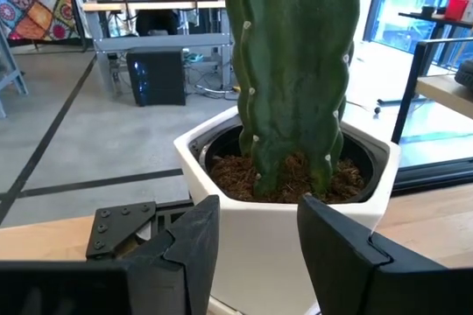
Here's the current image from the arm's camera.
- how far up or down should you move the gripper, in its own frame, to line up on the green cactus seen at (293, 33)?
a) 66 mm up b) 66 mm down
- a)
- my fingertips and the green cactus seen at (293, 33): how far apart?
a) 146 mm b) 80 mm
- b)
